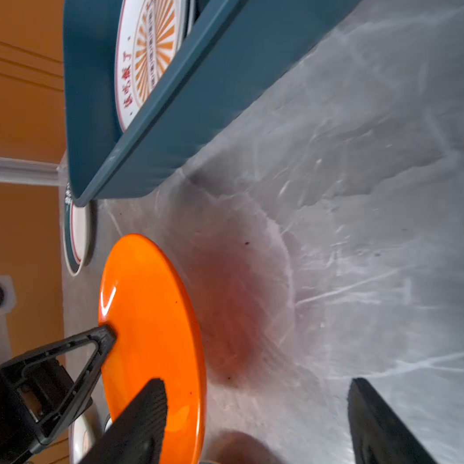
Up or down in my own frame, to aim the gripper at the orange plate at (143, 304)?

down

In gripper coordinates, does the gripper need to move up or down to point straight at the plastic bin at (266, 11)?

up

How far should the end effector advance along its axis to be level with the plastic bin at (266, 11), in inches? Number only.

3.1

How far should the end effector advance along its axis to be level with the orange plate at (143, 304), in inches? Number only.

4.1

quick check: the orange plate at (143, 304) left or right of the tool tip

left

